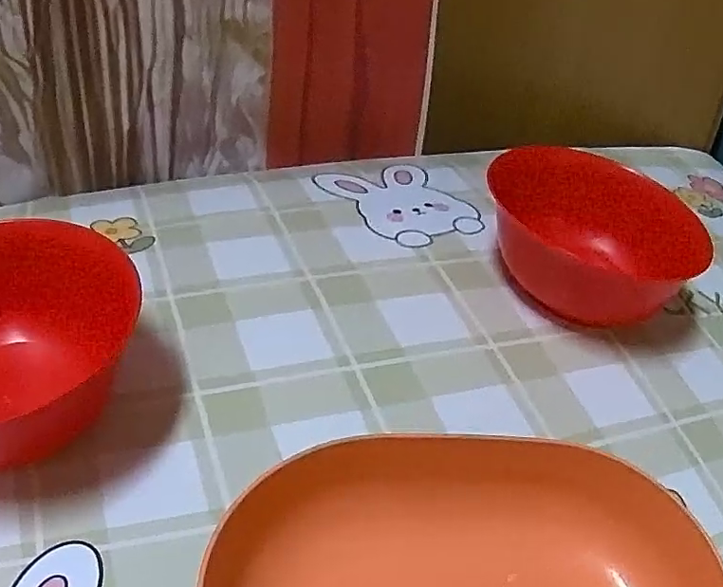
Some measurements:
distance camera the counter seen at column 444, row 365 Approx. 0.297 m.
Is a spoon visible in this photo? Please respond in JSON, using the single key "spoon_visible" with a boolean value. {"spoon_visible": false}
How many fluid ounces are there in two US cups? 16 fluid ounces
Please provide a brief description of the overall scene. Two red bowls and an orange container stand on a table with a green and white checked covering. The covering is decorated with cartoon rabbits and flowers. Behind the table are a brown and white streaked surface, a red section and a plain brownish area.
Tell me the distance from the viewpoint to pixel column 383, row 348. Approx. 0.299 m.
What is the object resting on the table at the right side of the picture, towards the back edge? A red bowl
